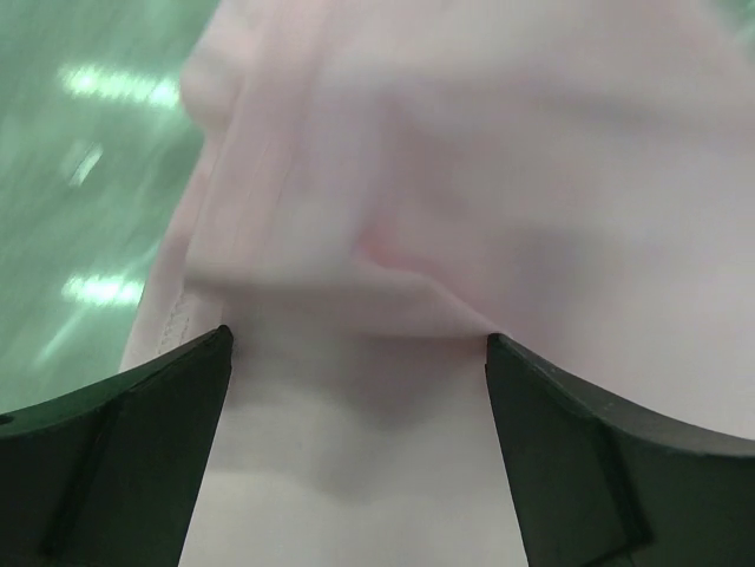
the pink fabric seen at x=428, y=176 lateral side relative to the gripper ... right
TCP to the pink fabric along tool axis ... 3.9 centimetres
